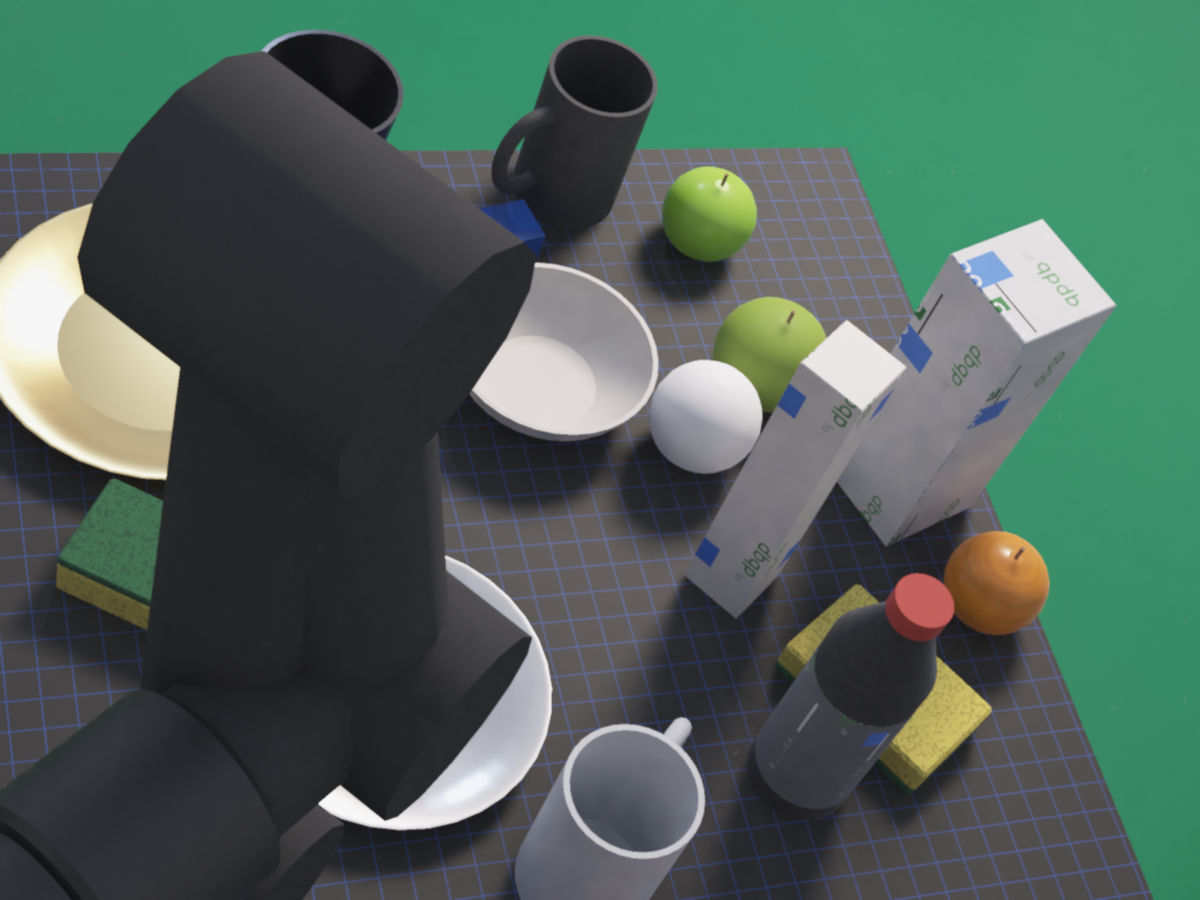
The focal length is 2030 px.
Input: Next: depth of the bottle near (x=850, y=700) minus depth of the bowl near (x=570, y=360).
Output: about -23.5 centimetres
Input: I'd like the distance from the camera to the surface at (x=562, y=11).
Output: about 240.6 centimetres
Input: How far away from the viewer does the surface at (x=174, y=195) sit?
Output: about 48.1 centimetres
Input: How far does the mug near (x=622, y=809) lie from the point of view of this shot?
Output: about 104.4 centimetres
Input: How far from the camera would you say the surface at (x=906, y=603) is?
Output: about 96.7 centimetres
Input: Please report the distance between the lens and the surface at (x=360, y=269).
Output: about 47.4 centimetres
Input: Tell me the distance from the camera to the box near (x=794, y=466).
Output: about 105.8 centimetres
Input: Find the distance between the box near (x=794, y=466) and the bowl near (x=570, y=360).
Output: about 22.4 centimetres
